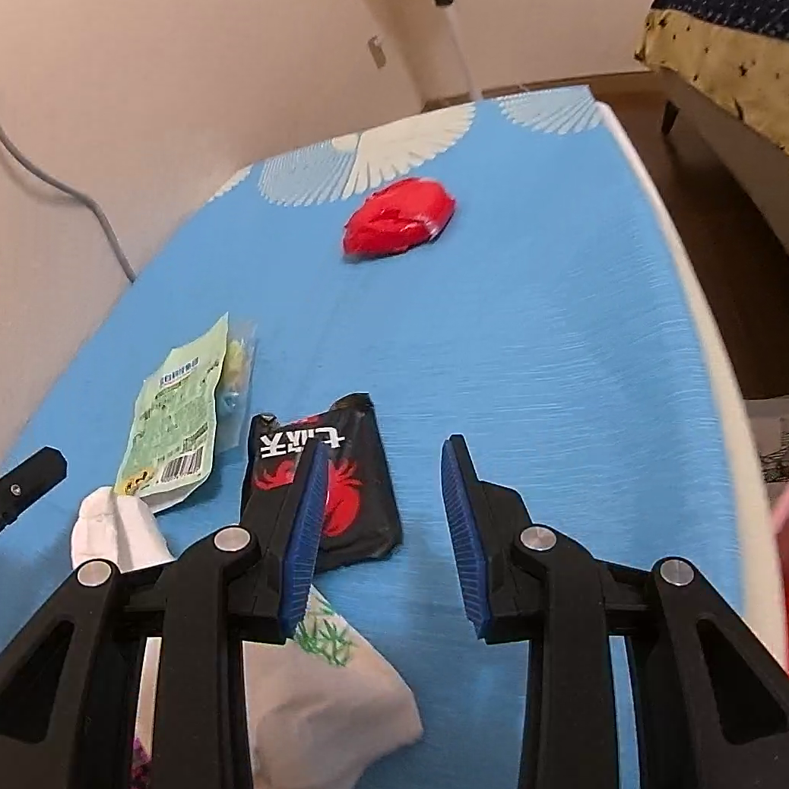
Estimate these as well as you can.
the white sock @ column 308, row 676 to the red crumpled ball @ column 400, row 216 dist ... 27 cm.
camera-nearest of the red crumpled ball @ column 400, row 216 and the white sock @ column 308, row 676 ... The white sock.
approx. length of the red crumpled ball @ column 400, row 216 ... 8 cm.
